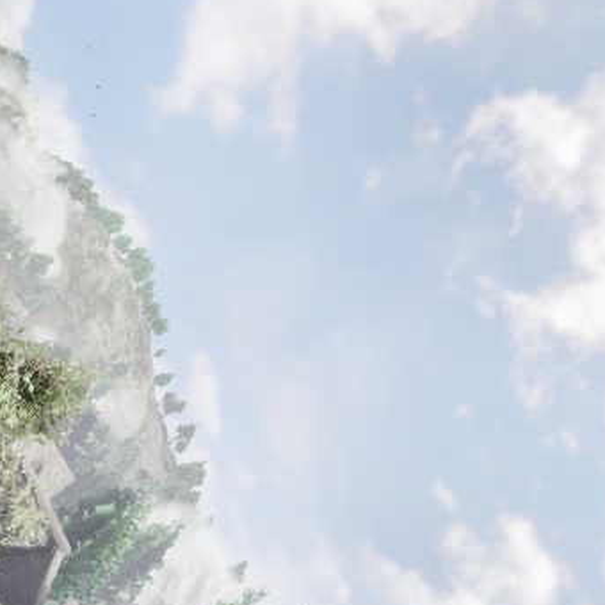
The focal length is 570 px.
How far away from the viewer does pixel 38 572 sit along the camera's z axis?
27.8 metres

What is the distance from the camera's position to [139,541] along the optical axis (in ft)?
209

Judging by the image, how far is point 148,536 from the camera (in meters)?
64.3

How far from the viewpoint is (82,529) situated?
117ft

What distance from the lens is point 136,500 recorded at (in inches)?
1812
